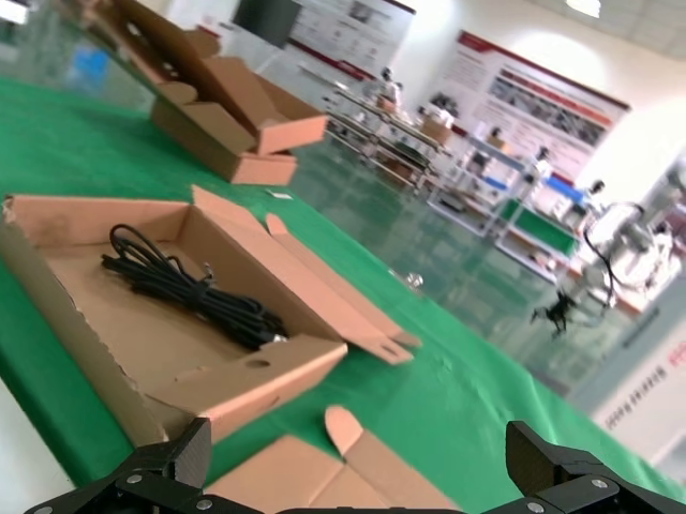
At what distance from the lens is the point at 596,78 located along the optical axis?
150.55 inches

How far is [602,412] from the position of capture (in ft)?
4.129

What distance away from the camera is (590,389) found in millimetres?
1377

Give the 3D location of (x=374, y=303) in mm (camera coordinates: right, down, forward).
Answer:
(39, 59, 550)

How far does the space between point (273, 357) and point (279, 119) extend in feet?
1.511

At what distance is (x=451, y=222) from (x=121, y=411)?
12.233 feet

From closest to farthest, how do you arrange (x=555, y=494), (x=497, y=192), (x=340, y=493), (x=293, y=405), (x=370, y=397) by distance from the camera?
(x=555, y=494) < (x=340, y=493) < (x=293, y=405) < (x=370, y=397) < (x=497, y=192)

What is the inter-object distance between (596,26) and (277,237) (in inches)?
178.85

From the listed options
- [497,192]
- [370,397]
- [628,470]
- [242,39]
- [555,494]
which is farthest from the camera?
[242,39]

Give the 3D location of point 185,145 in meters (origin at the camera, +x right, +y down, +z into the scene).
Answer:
(-0.270, -0.193, 0.710)

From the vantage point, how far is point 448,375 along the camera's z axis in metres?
0.494

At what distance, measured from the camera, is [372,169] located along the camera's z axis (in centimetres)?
390.4

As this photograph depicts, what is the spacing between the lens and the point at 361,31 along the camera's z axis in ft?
13.987

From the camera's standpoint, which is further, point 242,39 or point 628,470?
point 242,39

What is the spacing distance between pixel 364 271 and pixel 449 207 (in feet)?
11.256

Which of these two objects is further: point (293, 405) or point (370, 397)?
point (370, 397)

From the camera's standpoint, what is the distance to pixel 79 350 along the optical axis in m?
0.262

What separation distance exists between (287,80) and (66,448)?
478.9 cm

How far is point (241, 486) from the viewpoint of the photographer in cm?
23.5

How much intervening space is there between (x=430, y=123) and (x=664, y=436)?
303.8cm

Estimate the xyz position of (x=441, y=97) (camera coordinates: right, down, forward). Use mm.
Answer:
(975, -1627, 4237)

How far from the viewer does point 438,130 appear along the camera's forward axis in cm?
370.5

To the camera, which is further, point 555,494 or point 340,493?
point 340,493
